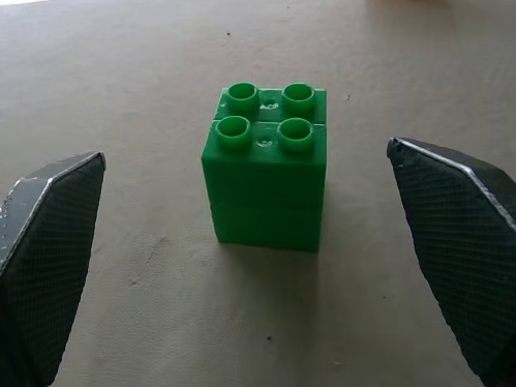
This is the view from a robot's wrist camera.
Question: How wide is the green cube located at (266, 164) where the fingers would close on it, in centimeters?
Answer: roughly 3.3 cm

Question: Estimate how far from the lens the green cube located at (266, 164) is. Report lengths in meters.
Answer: Around 0.107 m.

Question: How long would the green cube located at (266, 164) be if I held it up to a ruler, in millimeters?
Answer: It comes to about 50 mm.

